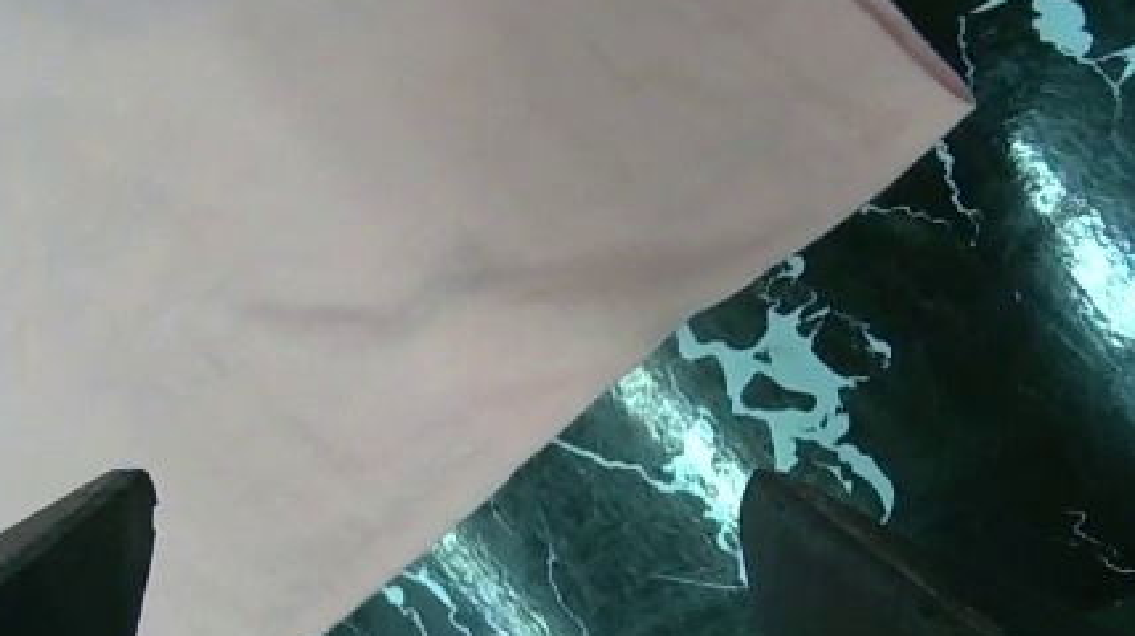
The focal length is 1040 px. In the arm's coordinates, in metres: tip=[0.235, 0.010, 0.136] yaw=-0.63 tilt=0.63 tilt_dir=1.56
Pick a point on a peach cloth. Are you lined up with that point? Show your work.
Peach cloth: at (242, 107)
Where the gripper would land if lowered straight down: (647, 271)
Offset right in the picture ≈ -0.112 m
Offset up in the picture ≈ 0.036 m
Picture right, in the arm's axes = (cos(yaw), sin(yaw)) = (cos(-0.63), sin(-0.63)) = (0.808, -0.589)
Picture up, in the arm's axes = (-sin(yaw), cos(yaw)) = (0.589, 0.808)
Move = offset right · picture right + offset up · picture up = -0.112 · (0.808, -0.589) + 0.036 · (0.589, 0.808) = (-0.069, 0.095) m
New position = tip + move = (0.235, 0.010) + (-0.069, 0.095) = (0.166, 0.105) m
Distance to move = √((-0.069)² + 0.095²) = 0.117 m
Lined up (within 0.02 m)? 0.117 ≥ 0.02, so no
